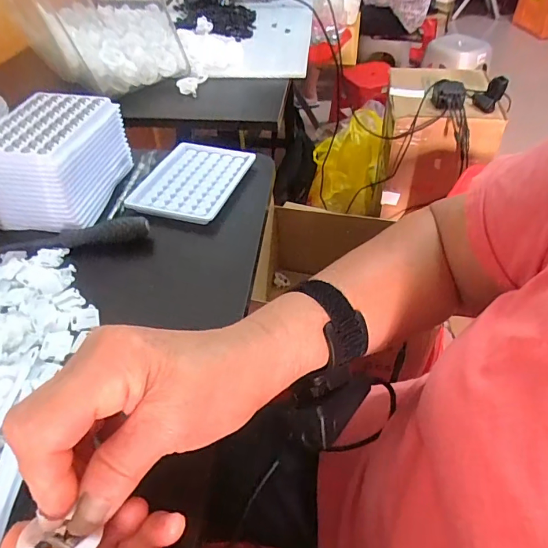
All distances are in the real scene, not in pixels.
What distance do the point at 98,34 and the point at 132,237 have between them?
43.5cm

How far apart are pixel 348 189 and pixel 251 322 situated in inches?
50.50

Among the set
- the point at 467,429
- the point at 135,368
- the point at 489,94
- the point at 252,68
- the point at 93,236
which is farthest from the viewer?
the point at 489,94

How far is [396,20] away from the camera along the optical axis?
2245 millimetres

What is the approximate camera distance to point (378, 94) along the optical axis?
1.912m

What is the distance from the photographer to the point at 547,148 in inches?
9.84

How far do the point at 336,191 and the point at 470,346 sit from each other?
1.231 metres

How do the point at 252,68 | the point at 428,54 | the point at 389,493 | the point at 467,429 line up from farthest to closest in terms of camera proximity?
the point at 428,54 → the point at 252,68 → the point at 389,493 → the point at 467,429

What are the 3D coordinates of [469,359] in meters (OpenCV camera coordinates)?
(0.111, 0.048, 0.239)

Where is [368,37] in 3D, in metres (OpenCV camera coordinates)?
(0.471, -1.169, 2.116)

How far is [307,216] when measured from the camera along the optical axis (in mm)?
710

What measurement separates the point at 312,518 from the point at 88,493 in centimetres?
31.2

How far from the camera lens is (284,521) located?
1.457ft

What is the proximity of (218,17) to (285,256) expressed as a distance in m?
0.488

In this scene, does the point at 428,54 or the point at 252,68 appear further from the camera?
the point at 428,54

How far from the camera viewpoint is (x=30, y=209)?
42.6 cm

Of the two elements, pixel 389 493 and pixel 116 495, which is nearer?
pixel 116 495

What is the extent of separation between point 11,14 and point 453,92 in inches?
40.60

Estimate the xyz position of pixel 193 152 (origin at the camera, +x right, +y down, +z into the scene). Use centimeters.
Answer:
(-9.5, -14.6, 52.3)

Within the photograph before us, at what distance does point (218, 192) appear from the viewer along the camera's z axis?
466mm

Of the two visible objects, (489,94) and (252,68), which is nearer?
(252,68)

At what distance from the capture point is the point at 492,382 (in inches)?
8.49

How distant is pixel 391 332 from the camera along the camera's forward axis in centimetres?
30.5
